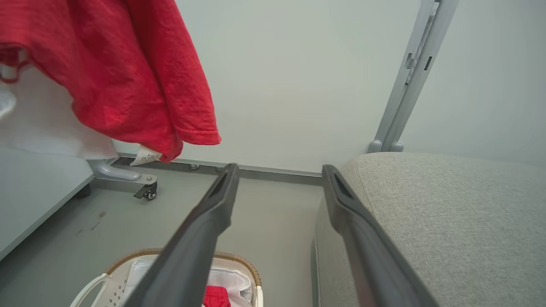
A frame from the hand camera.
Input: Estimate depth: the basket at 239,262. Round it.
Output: 41 cm
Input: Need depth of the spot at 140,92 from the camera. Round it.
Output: 19 cm
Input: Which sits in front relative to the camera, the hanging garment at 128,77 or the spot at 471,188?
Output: The hanging garment at 128,77
